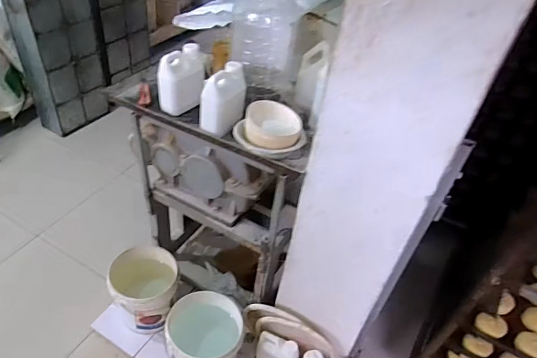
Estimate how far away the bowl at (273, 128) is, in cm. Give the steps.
Edges: (244, 124), (303, 124)
True span ≈ 15.5 cm
Span in the image = 303 − 244 = 59 px
Focal length ≈ 390 px
Depth = focal length × true span ÷ span in the image = 390 × 15.5 ÷ 59 = 102.5 cm
